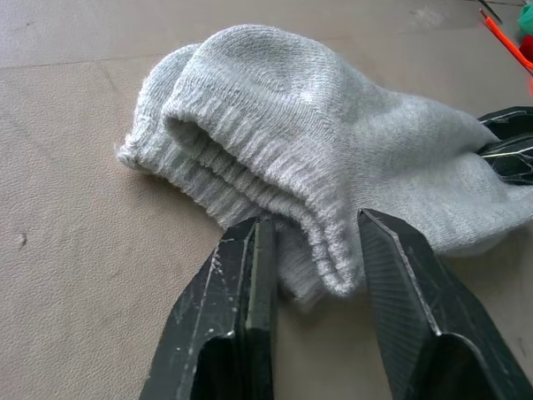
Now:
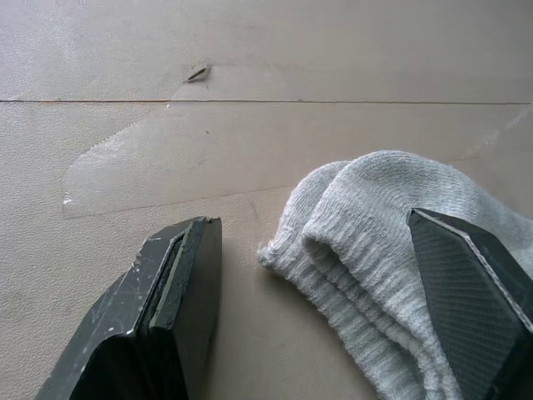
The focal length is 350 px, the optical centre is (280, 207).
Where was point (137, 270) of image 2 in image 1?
on the gripper
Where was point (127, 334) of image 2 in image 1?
on the gripper
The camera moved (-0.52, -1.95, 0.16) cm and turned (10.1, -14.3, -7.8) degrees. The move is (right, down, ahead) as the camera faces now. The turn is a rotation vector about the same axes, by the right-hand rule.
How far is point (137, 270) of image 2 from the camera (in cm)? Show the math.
Match in image 1: it moves with the camera, so can't triangulate
Estimated depth ≈ 6.8 cm
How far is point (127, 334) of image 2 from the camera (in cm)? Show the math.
Match in image 1: it moves with the camera, so can't triangulate
Estimated depth ≈ 5.7 cm
